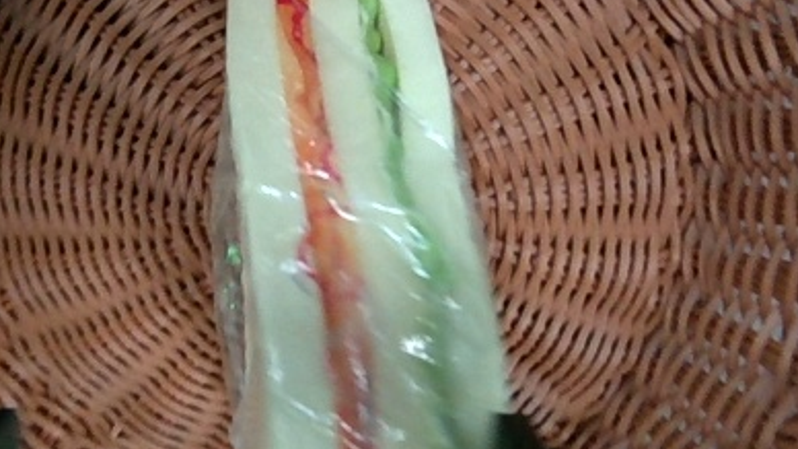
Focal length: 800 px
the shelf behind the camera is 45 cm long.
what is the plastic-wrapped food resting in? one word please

basket

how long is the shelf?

the shelf is 45 cm long.

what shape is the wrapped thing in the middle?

it's long and narrow, like a strip running from top to bottom.

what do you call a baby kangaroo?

a baby kangaroo is called a joey.

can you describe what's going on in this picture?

a sandwich in clear plastic wrap is lying in a brown woven basket. it has white bread with an orange-red filling and a green filling. dark bits, probably gripper tips, poke in at the bottom edge.

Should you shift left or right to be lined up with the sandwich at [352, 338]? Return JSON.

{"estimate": "right"}

